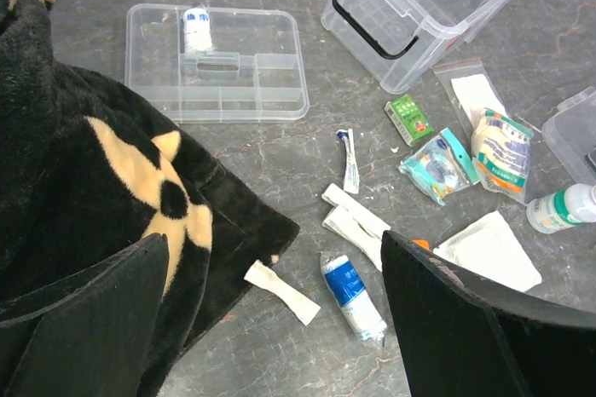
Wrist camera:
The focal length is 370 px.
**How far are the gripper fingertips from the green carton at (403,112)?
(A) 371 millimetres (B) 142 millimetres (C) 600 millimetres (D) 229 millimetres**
(A)

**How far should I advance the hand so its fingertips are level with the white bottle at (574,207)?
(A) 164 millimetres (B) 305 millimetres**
(A)

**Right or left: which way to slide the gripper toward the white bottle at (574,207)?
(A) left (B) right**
(B)

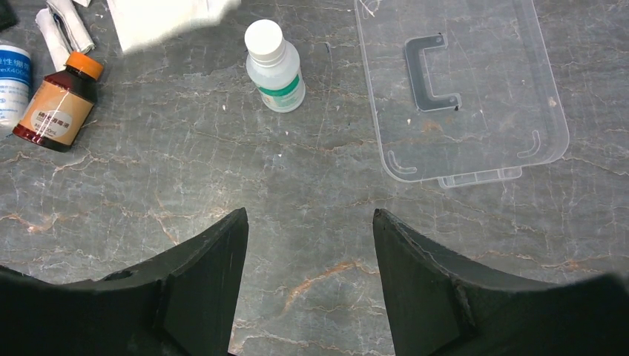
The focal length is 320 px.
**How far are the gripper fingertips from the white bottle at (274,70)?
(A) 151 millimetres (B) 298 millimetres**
(A)

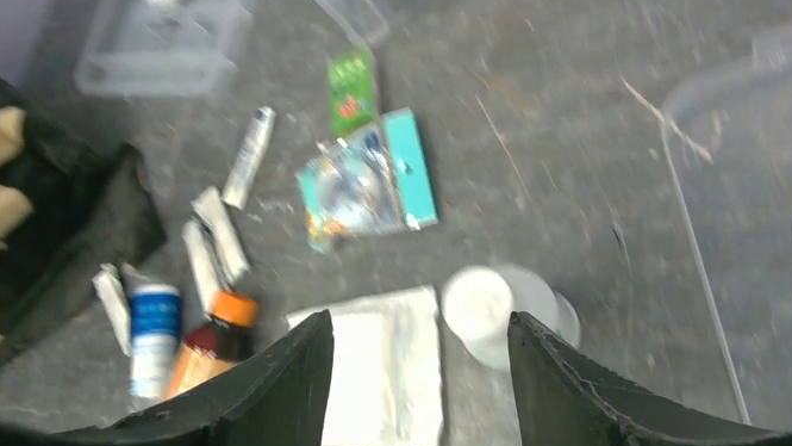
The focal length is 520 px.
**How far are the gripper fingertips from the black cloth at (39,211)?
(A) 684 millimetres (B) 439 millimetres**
(B)

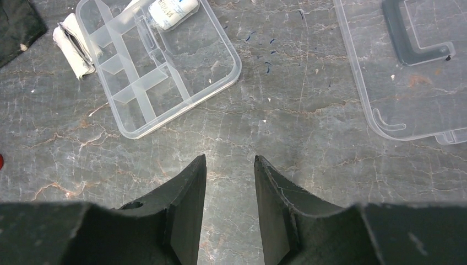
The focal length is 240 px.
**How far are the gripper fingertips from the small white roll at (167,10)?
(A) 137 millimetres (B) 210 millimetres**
(B)

